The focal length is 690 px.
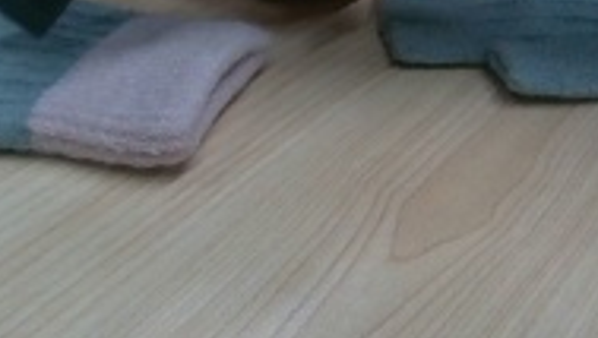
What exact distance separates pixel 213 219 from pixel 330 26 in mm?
130

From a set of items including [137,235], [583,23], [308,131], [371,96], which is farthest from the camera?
[583,23]

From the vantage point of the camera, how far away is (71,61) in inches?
9.23

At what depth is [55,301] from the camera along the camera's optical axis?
0.162 m

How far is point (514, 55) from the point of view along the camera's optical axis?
260 millimetres

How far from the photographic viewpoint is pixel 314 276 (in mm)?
175

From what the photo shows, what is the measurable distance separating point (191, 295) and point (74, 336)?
30 millimetres

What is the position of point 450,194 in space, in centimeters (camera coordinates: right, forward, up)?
(4.4, 20.5, -0.8)

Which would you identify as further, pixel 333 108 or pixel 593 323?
pixel 333 108

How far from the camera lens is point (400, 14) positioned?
29.0 centimetres

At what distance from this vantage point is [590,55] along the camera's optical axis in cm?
26.4

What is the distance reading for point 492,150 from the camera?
224mm

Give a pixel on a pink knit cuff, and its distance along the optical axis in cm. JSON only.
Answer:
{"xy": [153, 90], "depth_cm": 21.4}

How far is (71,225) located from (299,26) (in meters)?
0.143

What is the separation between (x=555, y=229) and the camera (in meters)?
0.195

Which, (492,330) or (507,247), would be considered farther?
(507,247)

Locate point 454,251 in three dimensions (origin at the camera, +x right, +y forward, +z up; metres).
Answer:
(0.041, 0.185, -0.022)
